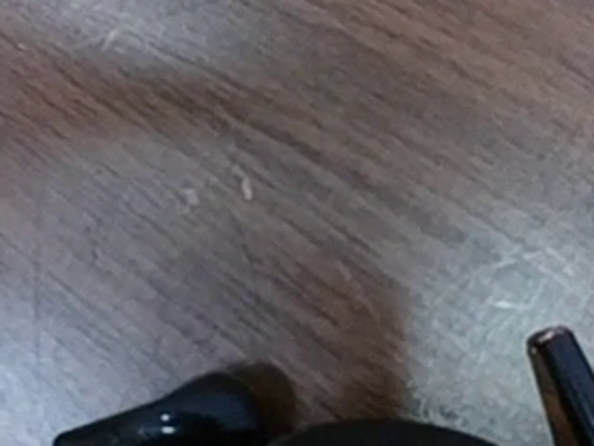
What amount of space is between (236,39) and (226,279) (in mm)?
38

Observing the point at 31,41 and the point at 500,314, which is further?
the point at 31,41

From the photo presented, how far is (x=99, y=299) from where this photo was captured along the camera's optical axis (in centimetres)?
10.8

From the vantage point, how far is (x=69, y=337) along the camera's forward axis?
107 millimetres

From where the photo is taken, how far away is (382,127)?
0.349 feet

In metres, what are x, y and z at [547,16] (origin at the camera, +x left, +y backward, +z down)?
(-0.039, -0.106, -0.033)

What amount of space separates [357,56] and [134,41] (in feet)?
0.120

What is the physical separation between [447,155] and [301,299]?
0.030 m

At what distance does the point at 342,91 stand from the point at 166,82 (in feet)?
0.092

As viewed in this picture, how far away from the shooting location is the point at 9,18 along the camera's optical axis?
0.395 ft

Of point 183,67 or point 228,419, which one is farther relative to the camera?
point 183,67

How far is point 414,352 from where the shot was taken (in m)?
0.099

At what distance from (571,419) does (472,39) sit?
0.058 meters

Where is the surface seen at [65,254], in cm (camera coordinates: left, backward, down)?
(3.6, -11.0, 0.5)

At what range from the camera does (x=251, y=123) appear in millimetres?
109

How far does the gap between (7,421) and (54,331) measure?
0.055ft

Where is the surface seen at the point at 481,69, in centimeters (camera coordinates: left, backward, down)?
(-2.7, -10.6, -2.3)

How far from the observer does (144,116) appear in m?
0.112

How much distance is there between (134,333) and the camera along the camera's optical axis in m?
0.106

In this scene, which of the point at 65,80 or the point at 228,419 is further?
the point at 65,80

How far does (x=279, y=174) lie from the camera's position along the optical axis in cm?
10.7
